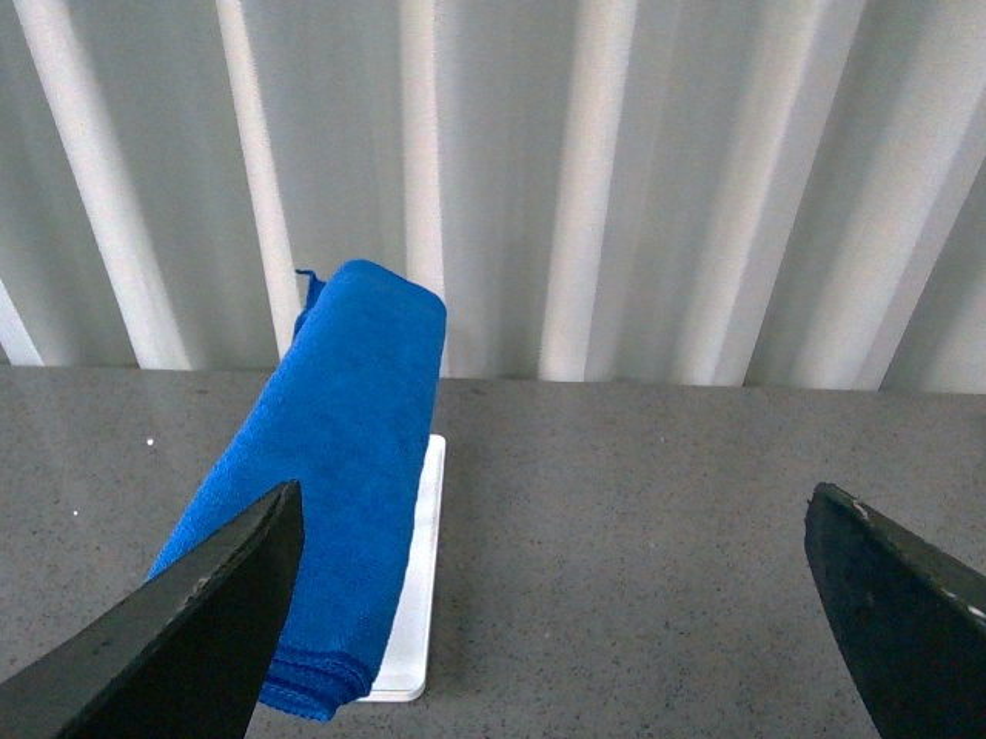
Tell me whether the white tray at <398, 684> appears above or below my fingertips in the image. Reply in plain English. The white tray at <398, 684> appears below the fingertips in the image.
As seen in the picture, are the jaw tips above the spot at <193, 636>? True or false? True.
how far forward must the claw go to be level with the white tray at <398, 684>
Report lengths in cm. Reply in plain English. Depth-wise, along the approach, the white tray at <398, 684> lies in front of the fingers by 15.2 cm.
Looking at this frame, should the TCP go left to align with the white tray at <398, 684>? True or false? true
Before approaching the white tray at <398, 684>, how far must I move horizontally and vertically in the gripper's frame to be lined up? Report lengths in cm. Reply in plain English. To line the gripper up with the white tray at <398, 684> in its own frame, it should move 6.6 cm to the left and 27.7 cm down.
